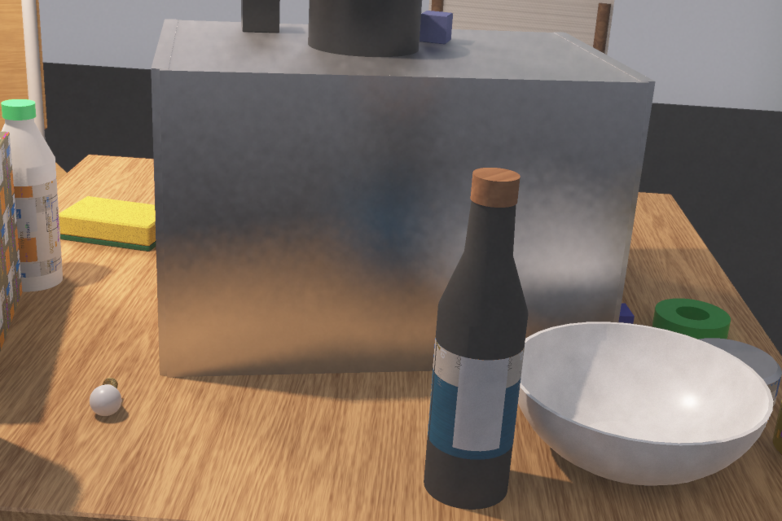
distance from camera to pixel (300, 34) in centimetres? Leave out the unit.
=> 94.4
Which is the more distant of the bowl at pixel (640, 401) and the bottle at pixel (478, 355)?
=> bowl
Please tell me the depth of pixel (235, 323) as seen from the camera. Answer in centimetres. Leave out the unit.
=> 84.9
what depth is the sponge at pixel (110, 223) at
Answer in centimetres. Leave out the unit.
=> 111.1
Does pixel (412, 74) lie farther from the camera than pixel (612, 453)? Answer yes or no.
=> Yes
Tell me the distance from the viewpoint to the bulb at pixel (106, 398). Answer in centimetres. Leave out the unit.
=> 78.2
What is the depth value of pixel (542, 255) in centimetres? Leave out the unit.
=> 87.0
